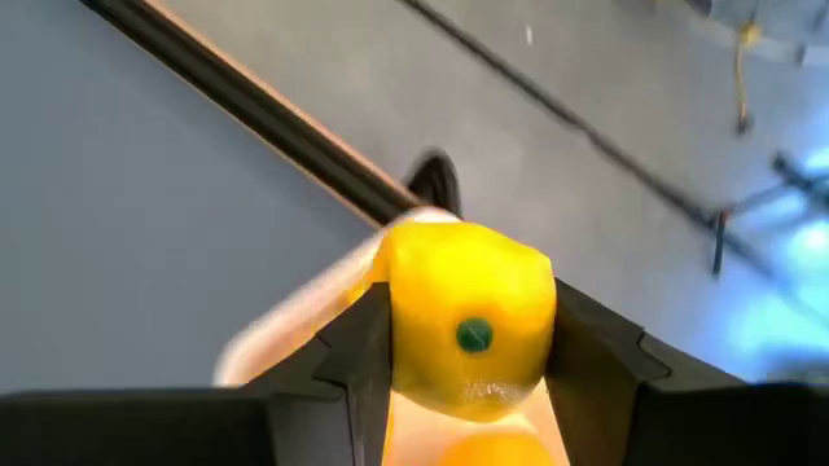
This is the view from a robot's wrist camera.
<question>How wide does the yellow lemon measure? Answer in inches.</question>
<answer>1.3 inches</answer>
<question>Give the depth of the yellow lemon relative to the camera. Answer in inches.</question>
<answer>3.3 inches</answer>
